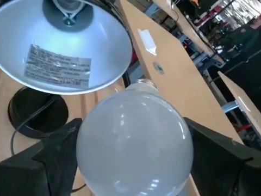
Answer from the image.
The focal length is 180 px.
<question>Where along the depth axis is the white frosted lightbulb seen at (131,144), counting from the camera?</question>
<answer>8.1 cm</answer>
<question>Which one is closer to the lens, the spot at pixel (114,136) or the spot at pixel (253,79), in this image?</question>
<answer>the spot at pixel (114,136)</answer>
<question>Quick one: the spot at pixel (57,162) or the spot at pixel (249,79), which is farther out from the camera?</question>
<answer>the spot at pixel (249,79)</answer>
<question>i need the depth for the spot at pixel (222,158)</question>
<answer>7.5 cm</answer>
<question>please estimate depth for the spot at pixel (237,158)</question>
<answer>6.7 cm</answer>
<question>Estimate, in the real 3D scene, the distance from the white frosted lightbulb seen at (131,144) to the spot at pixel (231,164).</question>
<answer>4.0 cm</answer>
